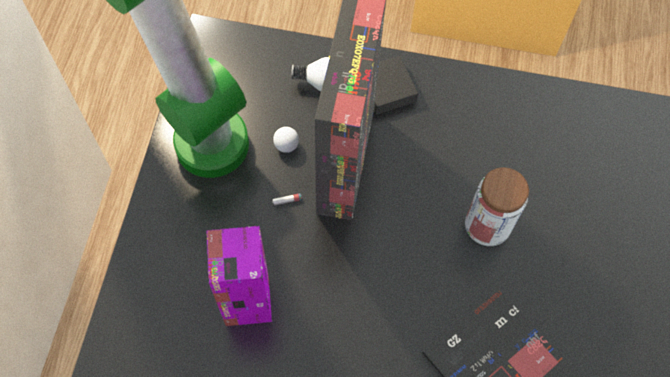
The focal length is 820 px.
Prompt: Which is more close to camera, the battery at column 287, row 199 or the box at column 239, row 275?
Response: the box

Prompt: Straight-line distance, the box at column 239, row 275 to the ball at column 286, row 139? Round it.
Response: approximately 33 cm

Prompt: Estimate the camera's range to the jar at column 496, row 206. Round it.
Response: approximately 113 cm

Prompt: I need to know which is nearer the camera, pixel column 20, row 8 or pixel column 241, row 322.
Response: pixel column 241, row 322

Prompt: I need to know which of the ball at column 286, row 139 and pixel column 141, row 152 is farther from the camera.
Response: pixel column 141, row 152

